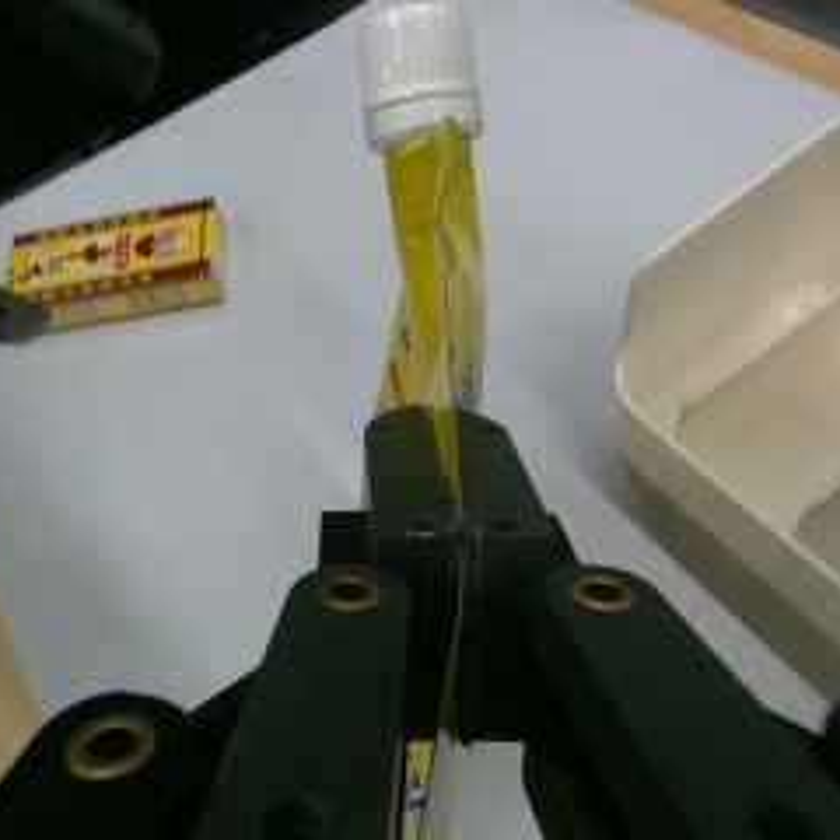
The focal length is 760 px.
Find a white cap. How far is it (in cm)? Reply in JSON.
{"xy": [421, 64], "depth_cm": 11.3}
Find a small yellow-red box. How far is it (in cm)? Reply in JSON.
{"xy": [117, 264], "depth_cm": 40.6}
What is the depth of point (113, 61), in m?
0.22
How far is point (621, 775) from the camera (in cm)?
5.4
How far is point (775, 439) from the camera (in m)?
0.30
